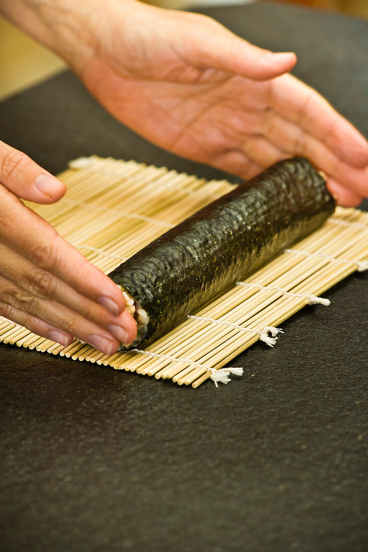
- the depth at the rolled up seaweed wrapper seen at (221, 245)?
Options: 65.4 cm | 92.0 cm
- 65.4 cm
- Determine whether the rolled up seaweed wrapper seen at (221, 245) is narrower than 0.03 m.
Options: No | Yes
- No
